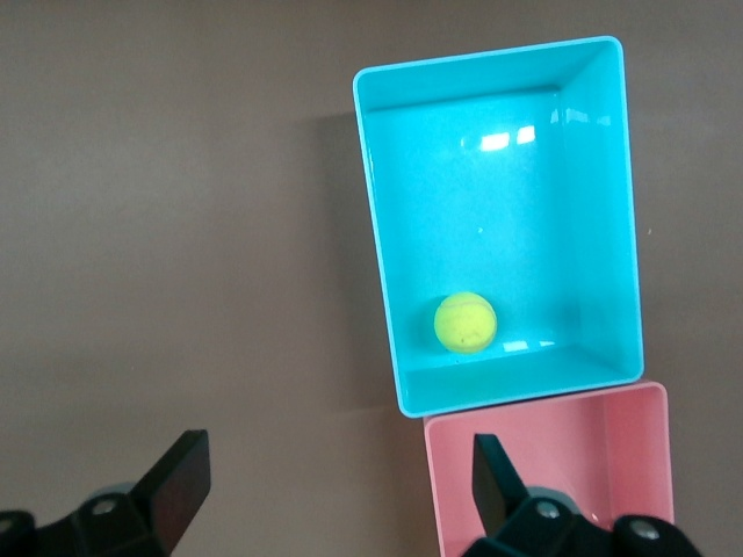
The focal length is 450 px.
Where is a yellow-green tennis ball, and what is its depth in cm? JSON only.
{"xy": [466, 322], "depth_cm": 45.6}
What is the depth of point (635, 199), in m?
0.512
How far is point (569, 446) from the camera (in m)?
0.532
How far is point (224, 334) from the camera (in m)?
0.508
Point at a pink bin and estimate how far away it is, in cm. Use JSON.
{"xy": [594, 447], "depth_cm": 53.3}
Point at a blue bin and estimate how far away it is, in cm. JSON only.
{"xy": [496, 151], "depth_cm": 50.1}
